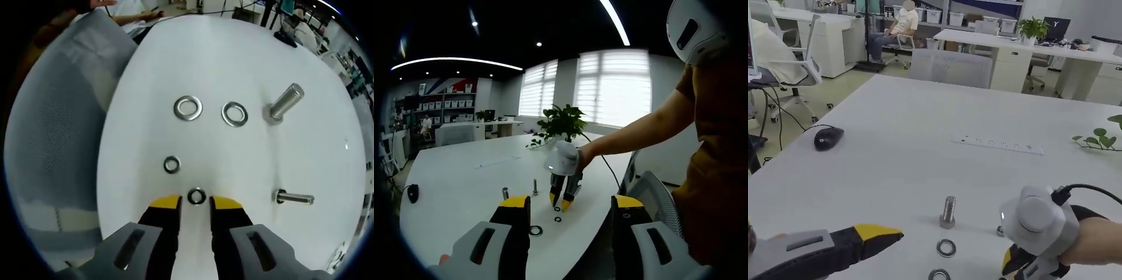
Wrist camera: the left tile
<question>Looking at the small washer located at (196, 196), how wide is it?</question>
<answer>Just about 2.0 cm.</answer>
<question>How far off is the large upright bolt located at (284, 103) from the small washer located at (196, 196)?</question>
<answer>Roughly 14.5 cm.</answer>
